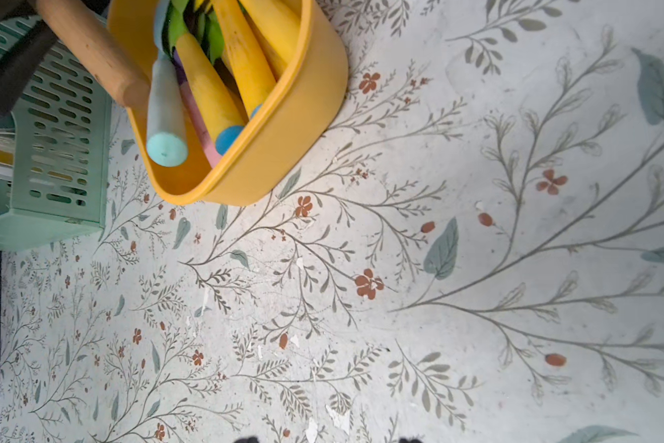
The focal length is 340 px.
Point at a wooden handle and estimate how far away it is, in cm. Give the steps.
Pixel: (61, 8)
Edges: (78, 58), (108, 32)
Apparent span = √((108 − 78)² + (58 − 32)²) = 40 px
Actual span ≈ 2.3 cm
Depth = focal length × actual span ÷ apparent span = 340 × 2.3 ÷ 40 = 19.5 cm
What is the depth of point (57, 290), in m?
0.497
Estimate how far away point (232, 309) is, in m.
0.291
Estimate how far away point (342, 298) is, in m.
0.231
